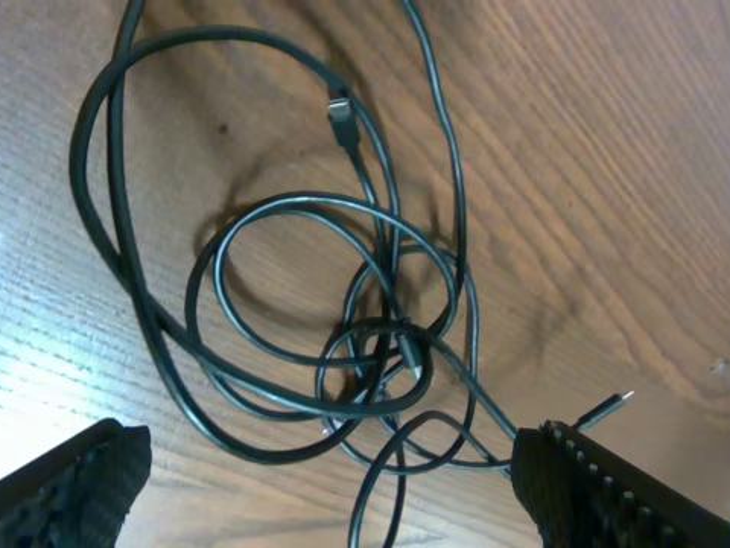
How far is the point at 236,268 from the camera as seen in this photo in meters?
0.219

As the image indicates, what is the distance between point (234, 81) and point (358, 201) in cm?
7.2

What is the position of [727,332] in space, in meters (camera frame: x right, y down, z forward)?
(0.316, 0.051, 0.448)

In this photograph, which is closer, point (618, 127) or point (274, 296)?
point (274, 296)

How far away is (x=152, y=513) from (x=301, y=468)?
8.1 cm

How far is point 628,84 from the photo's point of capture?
0.291 meters

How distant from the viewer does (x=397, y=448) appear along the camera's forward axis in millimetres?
301

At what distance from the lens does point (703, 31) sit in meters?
0.305

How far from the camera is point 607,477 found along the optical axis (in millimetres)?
75

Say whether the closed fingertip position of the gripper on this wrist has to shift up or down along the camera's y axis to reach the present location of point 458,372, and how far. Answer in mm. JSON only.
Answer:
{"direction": "down", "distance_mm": 25}

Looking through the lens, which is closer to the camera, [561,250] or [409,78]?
[409,78]

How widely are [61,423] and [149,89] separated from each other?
0.147 m

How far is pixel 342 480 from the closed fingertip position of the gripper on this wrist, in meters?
0.220

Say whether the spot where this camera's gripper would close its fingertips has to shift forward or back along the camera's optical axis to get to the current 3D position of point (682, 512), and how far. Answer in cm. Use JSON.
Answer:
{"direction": "back", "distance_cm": 3.0}

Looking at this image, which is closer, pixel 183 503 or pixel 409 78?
pixel 409 78

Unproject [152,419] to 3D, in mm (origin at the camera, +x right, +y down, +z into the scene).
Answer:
(-100, 68, 225)

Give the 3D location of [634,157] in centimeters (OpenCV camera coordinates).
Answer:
(16.7, -7.2, 31.5)

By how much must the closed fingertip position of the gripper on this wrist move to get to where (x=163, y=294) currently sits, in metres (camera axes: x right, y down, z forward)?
(-0.080, -0.025, 0.113)

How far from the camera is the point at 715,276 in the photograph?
15.99 inches

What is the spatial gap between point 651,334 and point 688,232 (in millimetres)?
81

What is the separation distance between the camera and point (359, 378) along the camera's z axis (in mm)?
268

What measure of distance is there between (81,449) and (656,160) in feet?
1.163

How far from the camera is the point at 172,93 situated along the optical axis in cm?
18.4

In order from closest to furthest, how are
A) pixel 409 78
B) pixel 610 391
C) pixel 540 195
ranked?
1. pixel 409 78
2. pixel 540 195
3. pixel 610 391

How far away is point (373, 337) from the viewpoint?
0.262 meters

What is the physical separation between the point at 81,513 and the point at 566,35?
0.940 feet

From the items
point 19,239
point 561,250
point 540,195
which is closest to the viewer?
point 19,239
